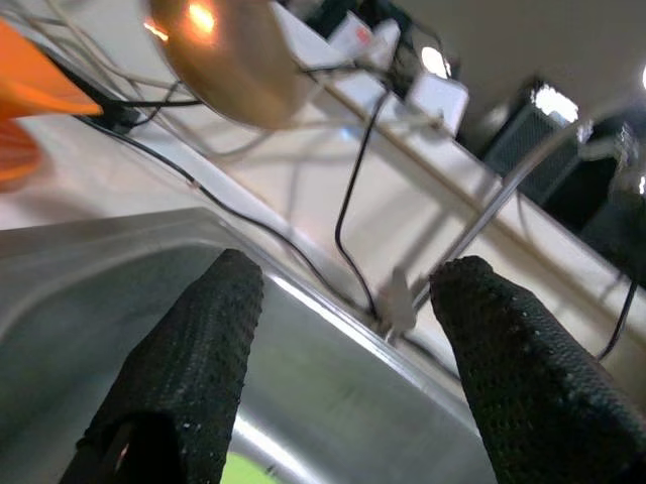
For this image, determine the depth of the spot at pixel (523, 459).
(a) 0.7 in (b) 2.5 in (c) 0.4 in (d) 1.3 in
(b) 2.5 in
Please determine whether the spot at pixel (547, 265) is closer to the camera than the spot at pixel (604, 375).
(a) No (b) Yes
(a) No
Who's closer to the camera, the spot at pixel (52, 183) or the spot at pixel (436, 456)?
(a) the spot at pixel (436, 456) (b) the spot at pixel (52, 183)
(b) the spot at pixel (52, 183)
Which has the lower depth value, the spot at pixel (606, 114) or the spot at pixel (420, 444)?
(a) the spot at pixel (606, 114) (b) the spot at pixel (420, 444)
(a) the spot at pixel (606, 114)
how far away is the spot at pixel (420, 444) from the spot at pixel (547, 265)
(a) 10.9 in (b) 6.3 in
(a) 10.9 in
